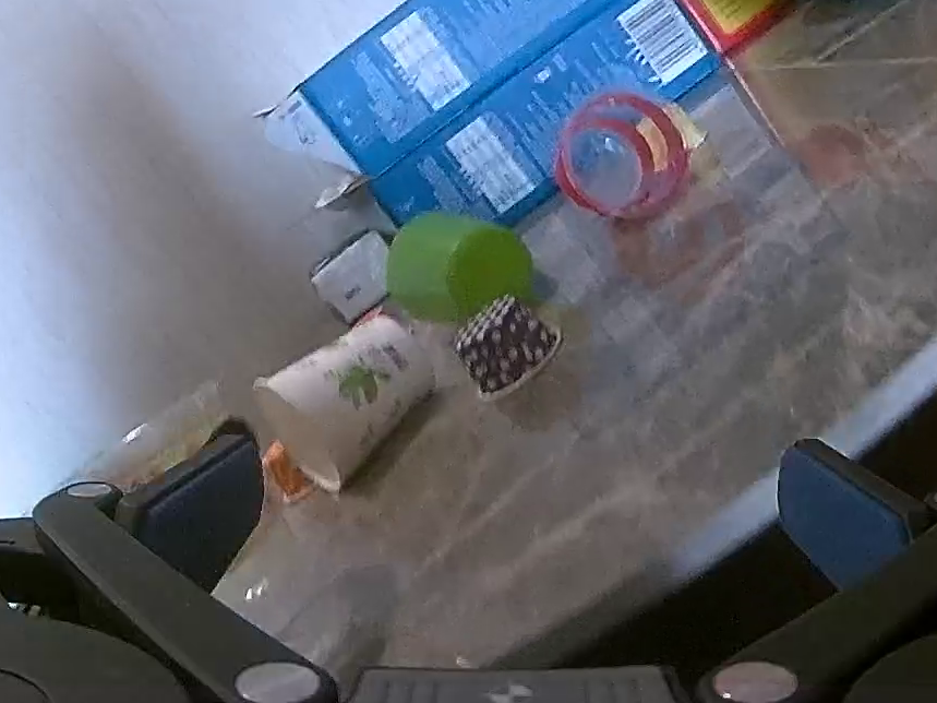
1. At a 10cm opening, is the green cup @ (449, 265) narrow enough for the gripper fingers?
Yes
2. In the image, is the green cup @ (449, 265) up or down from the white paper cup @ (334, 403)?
Up
